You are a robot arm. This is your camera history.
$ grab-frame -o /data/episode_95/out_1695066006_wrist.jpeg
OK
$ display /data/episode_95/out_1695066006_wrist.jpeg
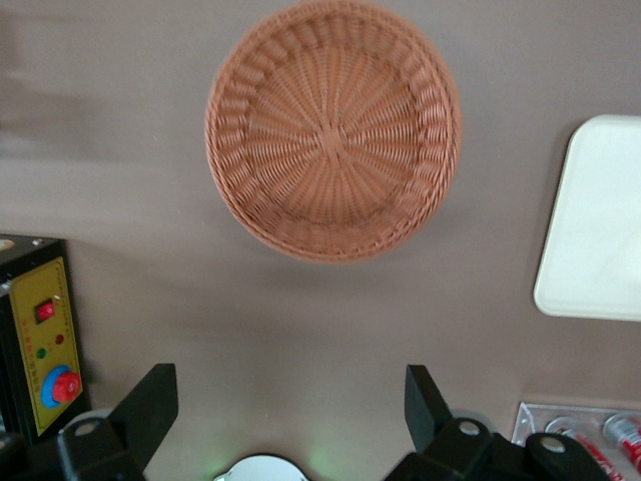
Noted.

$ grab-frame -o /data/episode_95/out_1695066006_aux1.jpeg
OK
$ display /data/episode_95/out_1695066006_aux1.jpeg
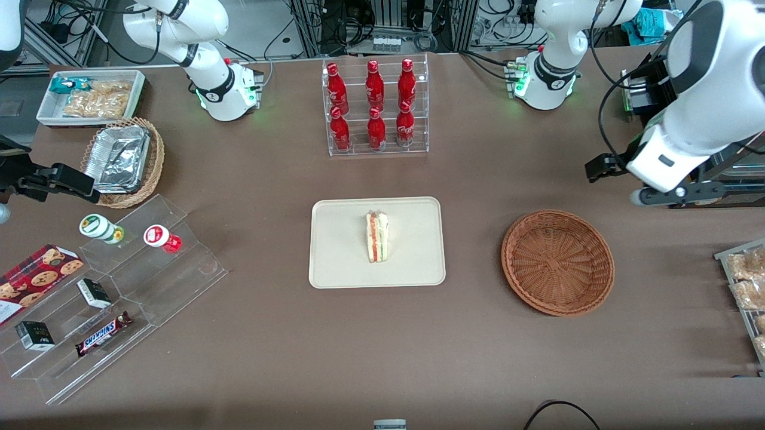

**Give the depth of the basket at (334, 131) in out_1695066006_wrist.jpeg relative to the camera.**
48.5 cm

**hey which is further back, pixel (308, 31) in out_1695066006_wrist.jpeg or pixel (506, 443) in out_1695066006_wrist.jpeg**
pixel (308, 31) in out_1695066006_wrist.jpeg

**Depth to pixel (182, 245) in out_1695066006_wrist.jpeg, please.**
55.3 cm

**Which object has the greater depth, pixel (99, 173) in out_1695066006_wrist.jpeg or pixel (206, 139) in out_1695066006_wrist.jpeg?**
pixel (99, 173) in out_1695066006_wrist.jpeg

